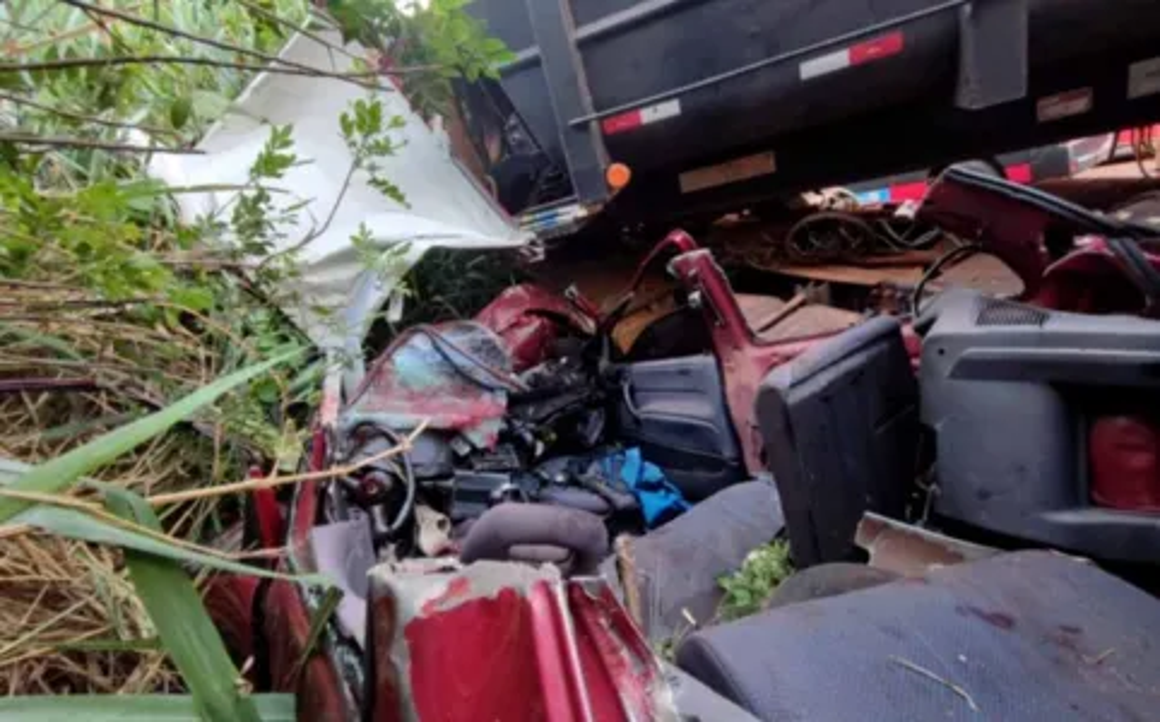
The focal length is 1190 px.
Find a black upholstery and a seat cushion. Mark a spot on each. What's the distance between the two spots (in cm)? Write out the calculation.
Black upholstery: pixel (841, 436), depth: about 246.0 cm
Seat cushion: pixel (699, 557), depth: about 300.8 cm
Difference in the image plane: about 41.6 cm
Depth difference = 300.8 - 246.0 = 54.8 cm
Total distance = sqrt(difference in the image plane^2 + depth difference^2) = sqrt(41.6^2 + 54.8^2) = 68.8 cm
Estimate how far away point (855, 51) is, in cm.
371.2
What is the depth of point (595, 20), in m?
3.932
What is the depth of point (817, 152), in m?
4.453
